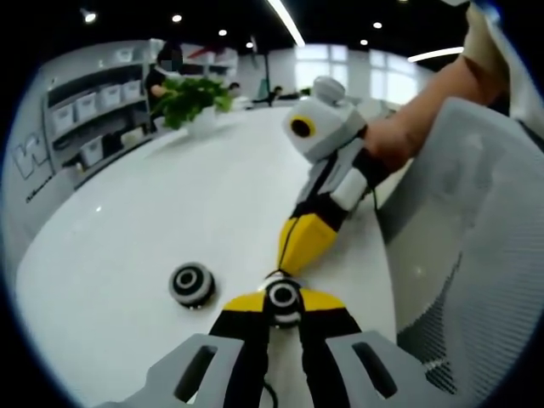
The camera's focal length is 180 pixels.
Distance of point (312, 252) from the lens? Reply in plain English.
It's about 0.13m away.

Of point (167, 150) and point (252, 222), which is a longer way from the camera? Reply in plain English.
Point (167, 150) is further.

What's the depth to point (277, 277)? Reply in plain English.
Its depth is about 0.14m.

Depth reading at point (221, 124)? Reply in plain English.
I'd estimate 0.94m.

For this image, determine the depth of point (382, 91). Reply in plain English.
Around 3.50m.

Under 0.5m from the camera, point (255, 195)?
yes

